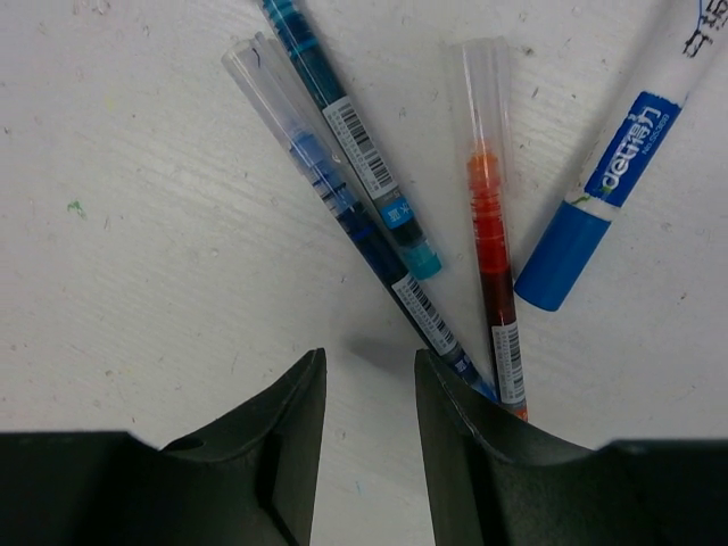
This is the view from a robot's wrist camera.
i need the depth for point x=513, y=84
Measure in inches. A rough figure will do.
5 inches.
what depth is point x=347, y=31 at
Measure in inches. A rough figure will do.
5 inches.
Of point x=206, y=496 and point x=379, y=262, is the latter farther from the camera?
Yep.
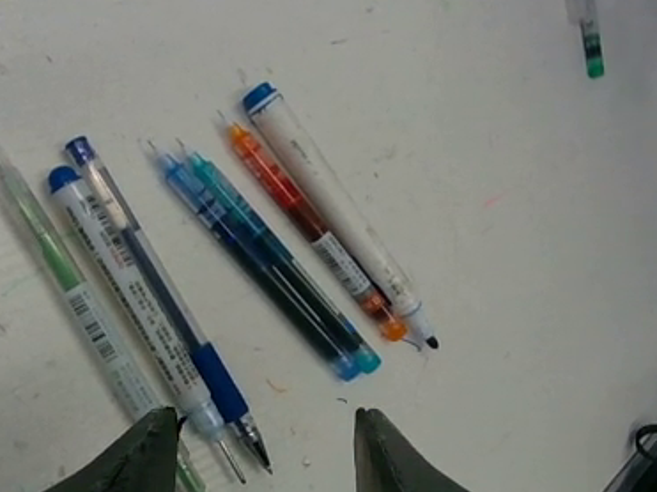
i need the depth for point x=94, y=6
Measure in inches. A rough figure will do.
10 inches.
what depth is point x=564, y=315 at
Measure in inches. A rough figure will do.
15 inches.
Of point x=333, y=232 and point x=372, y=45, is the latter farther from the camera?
Yep.
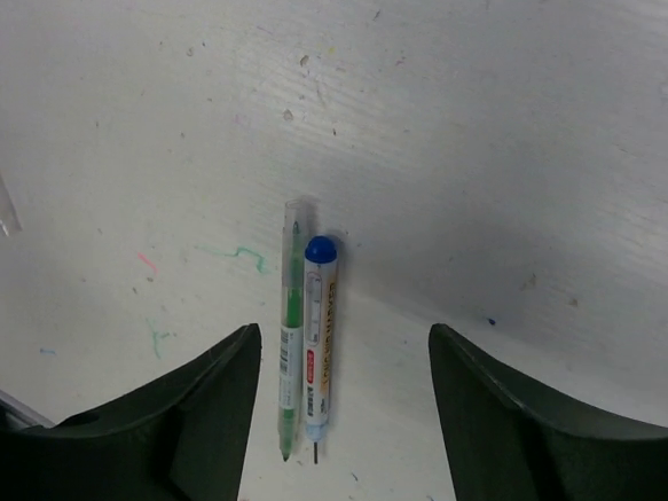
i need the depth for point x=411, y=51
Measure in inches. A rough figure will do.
5 inches.
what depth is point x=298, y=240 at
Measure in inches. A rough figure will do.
7 inches.
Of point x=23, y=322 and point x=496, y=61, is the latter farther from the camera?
Nope.
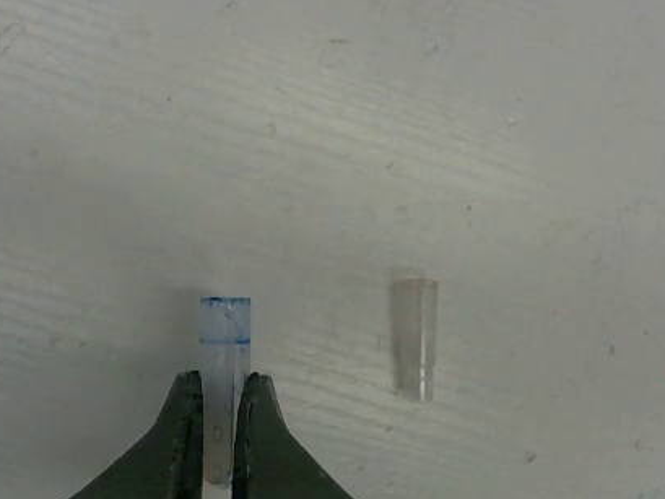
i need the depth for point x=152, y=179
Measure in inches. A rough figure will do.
6 inches.
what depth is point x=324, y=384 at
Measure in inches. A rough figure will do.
7 inches.
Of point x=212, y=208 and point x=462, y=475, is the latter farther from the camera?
Yep.
